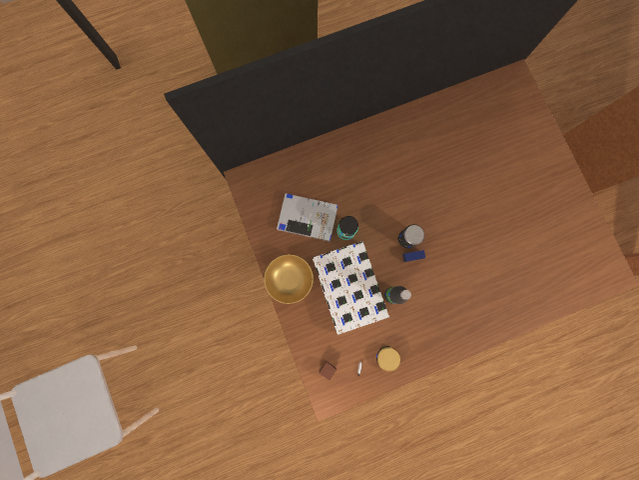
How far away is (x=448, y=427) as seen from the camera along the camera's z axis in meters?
2.286

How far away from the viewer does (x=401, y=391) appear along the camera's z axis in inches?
90.99

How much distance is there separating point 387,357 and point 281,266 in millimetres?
504

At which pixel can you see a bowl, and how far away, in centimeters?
[289,279], 146.6 centimeters

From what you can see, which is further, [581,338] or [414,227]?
[581,338]

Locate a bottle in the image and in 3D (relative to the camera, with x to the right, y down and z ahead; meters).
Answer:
[396,295], at (0.255, 0.182, 1.296)

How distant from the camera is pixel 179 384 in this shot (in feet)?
7.552

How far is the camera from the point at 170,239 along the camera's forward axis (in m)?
2.424

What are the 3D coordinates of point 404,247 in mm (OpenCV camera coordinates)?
(321, 28, 1481)

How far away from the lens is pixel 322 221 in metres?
1.478

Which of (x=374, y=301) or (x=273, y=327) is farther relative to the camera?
(x=273, y=327)

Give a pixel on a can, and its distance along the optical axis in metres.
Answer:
(411,236), 1.387 metres

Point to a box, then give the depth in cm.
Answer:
[349, 287], 140.7 cm

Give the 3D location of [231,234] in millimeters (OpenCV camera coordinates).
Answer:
(-546, -34, 2433)

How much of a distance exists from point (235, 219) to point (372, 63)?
149.6 cm

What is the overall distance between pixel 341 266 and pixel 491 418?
1585 millimetres

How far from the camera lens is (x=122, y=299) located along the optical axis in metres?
2.368

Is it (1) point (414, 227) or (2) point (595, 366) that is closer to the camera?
(1) point (414, 227)

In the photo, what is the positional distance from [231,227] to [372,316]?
4.347 feet

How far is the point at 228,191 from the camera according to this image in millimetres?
2472

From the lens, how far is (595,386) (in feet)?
7.640
